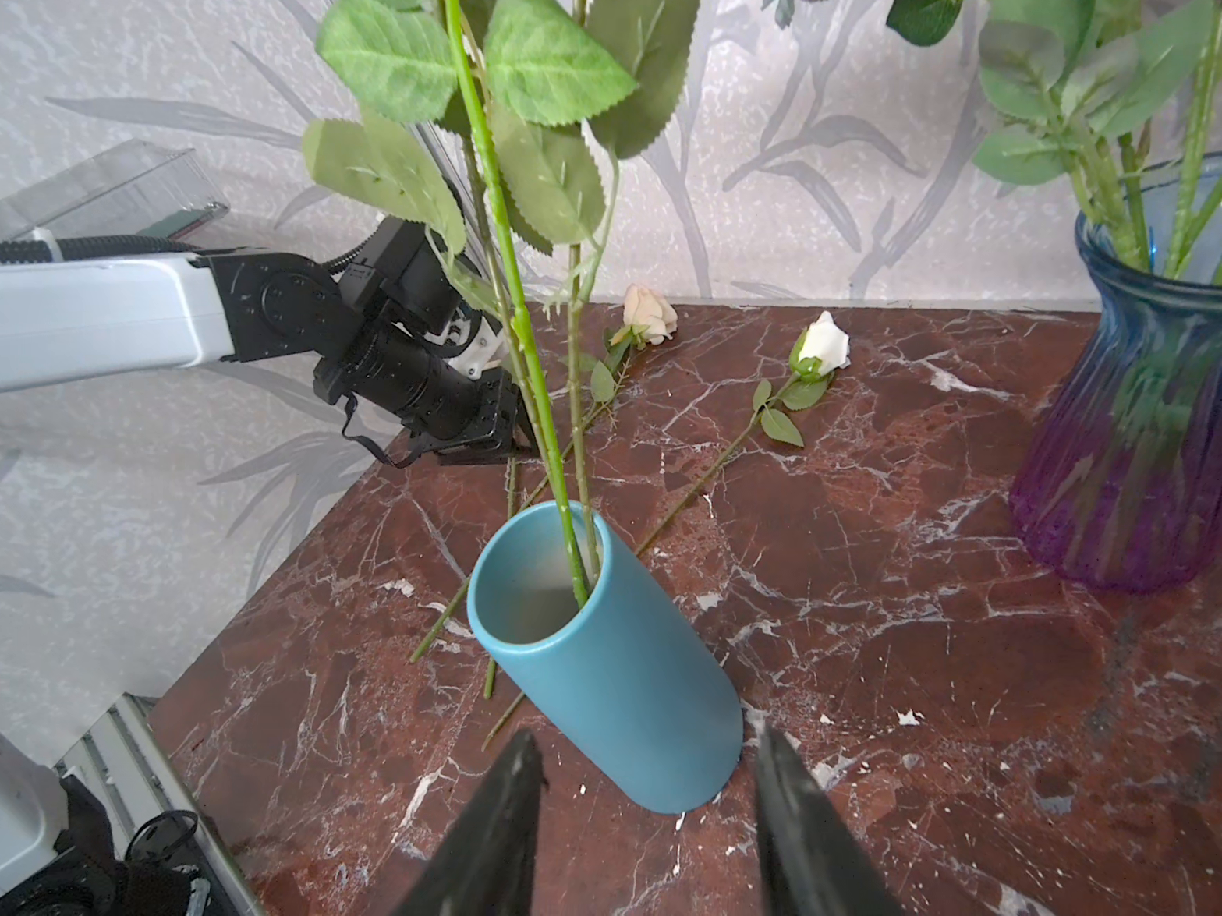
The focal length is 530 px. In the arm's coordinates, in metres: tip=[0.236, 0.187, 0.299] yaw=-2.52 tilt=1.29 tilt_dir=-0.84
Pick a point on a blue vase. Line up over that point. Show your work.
Blue vase: at (614, 667)
Going straight down, the gripper lands: below the image
Error right in the image ~ -0.050 m
Error up in the image ~ 0.070 m
Image right, in the arm's axes = (cos(yaw), sin(yaw)) = (cos(-2.52), sin(-2.52)) = (-0.813, -0.582)
Image up, in the arm's axes = (-sin(yaw), cos(yaw)) = (0.582, -0.813)
Move = error right * image right + error up * image up = -0.050 * (-0.813, -0.582) + 0.070 * (0.582, -0.813) = (0.081, -0.028) m
Target = tip + move = (0.236, 0.187) + (0.081, -0.028) = (0.317, 0.159) m
Distance to move = sqrt(0.081**2 + (-0.028)**2) = 0.086 m
Lined up already (within 0.02 m)? 0.086 >= 0.02, so no
